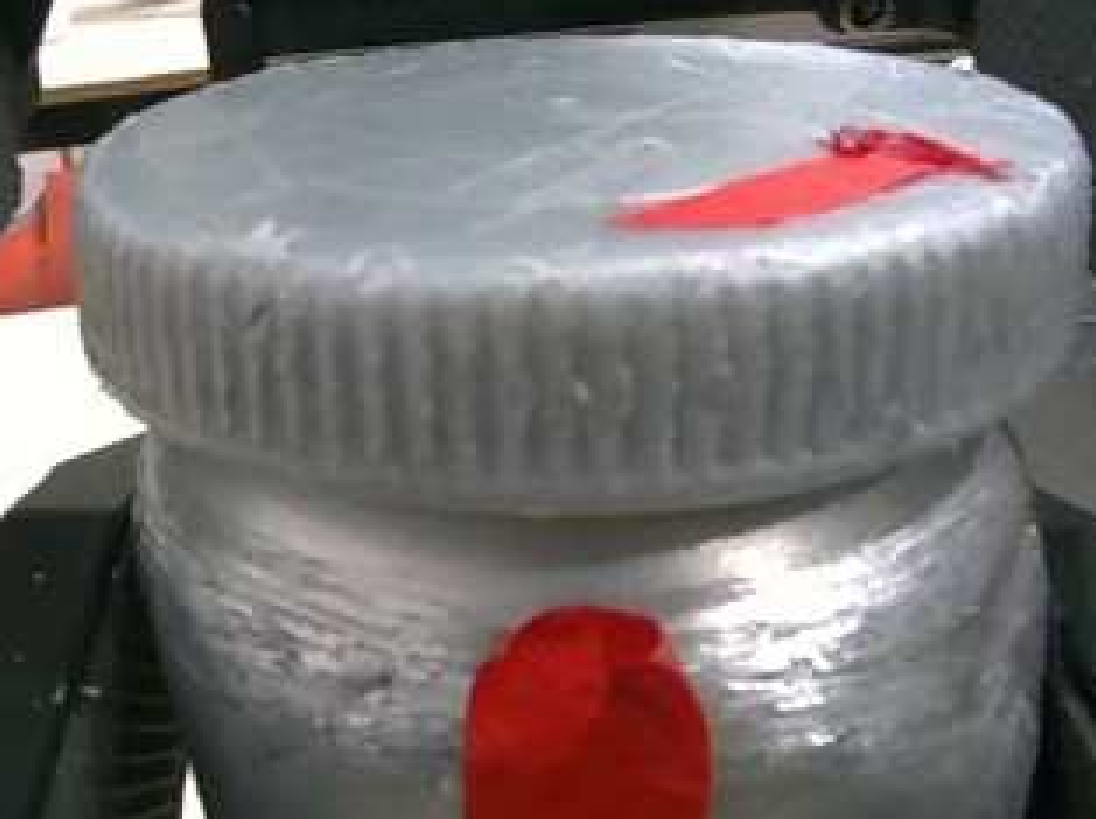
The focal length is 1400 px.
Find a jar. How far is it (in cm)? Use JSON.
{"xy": [579, 701], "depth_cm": 5.8}
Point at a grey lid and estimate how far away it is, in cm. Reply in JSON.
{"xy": [579, 330], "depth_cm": 5.3}
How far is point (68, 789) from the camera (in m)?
0.066
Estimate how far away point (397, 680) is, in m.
0.060
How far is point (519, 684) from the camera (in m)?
0.058
